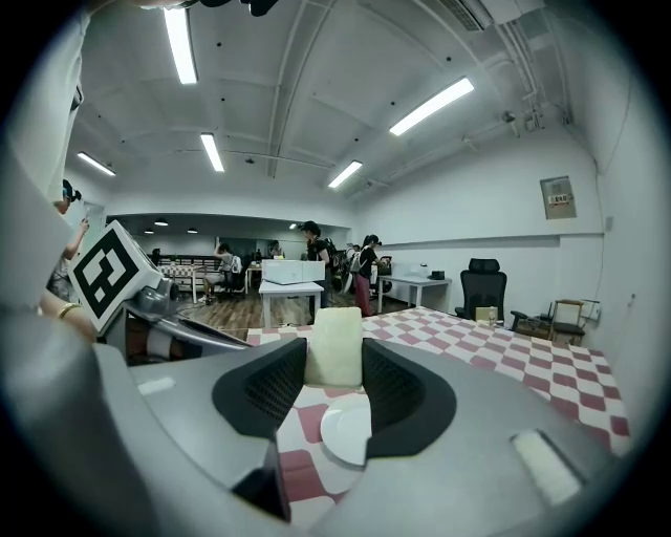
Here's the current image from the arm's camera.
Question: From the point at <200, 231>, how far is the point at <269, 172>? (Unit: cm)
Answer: My estimate is 301.1 centimeters.

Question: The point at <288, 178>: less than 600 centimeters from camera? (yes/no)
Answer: yes

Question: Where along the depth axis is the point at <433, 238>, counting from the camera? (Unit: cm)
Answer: It's 280.5 centimeters away.

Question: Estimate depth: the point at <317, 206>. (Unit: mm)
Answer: The depth is 4641 millimeters.

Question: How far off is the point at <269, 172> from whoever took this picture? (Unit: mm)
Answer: Depth: 3831 millimeters.

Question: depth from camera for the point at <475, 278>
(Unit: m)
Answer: The camera is 1.386 meters from the point at <475, 278>.

